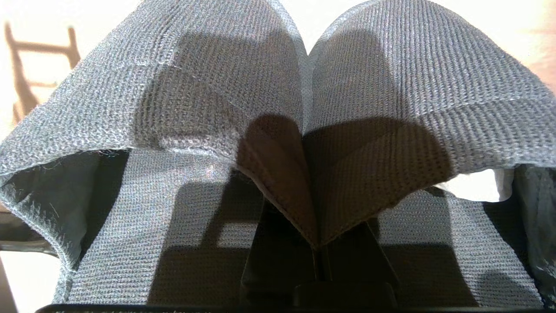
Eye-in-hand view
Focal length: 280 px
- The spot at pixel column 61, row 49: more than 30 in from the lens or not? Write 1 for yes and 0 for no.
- 0
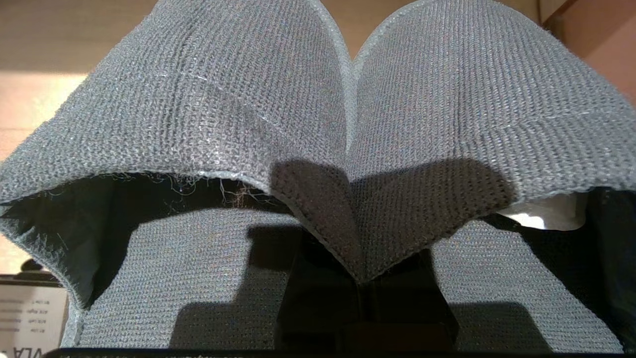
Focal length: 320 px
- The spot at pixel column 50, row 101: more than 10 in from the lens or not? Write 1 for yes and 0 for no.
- 1
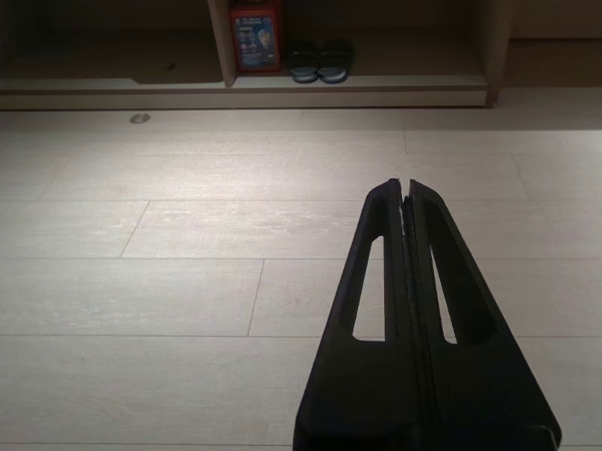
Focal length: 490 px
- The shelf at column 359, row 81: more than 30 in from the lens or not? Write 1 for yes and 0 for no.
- 1
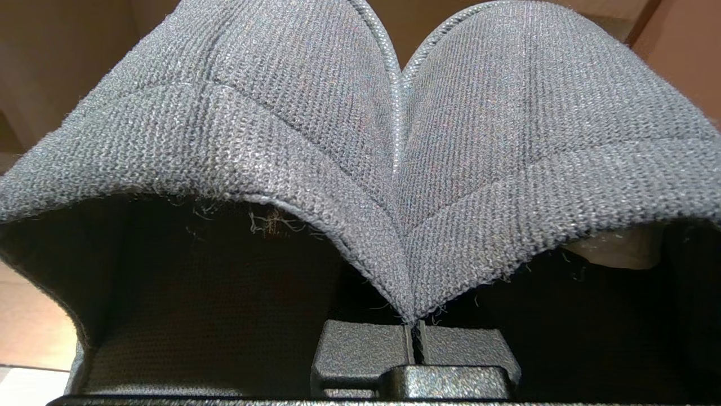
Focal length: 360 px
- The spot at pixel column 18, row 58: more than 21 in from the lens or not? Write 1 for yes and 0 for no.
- 1
